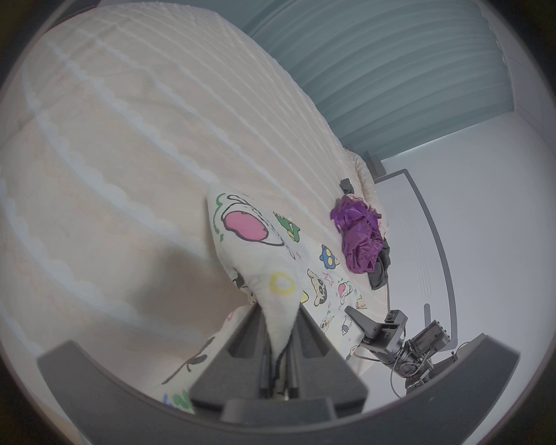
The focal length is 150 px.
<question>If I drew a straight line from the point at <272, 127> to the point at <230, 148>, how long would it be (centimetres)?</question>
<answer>The distance of the point at <272, 127> from the point at <230, 148> is about 16.1 centimetres.</answer>
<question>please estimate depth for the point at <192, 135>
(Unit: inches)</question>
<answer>The camera sees the point at <192, 135> at a depth of 6.0 inches.</answer>
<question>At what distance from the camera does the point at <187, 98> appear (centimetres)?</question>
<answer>The point at <187, 98> lies at roughly 15.6 centimetres from the camera.</answer>
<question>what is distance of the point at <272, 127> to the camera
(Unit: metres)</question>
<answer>The point at <272, 127> sits 0.301 metres from the camera.</answer>
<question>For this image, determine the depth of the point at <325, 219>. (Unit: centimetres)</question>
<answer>From the viewpoint of this photo, the point at <325, 219> is 35.6 centimetres away.</answer>
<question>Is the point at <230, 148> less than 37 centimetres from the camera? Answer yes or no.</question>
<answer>Yes.</answer>
